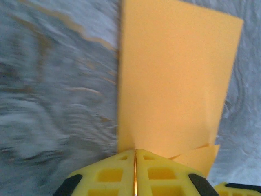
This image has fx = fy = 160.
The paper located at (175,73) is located 2 inches from the end effector's fingertips.
